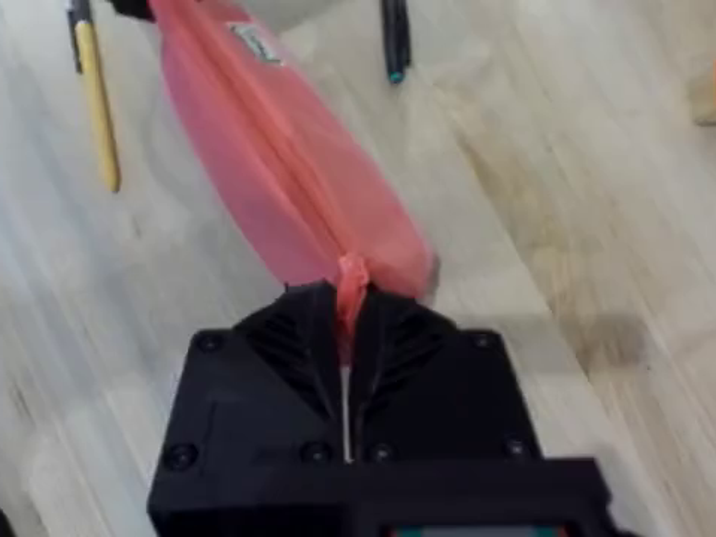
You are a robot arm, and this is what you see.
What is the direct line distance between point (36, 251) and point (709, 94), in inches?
~16.9 in

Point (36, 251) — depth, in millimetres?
~364 mm

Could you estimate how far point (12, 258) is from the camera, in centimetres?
~36.6 cm

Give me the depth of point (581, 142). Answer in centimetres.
~34.0 cm

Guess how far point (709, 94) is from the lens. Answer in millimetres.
~315 mm

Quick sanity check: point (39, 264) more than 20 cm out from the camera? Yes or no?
yes

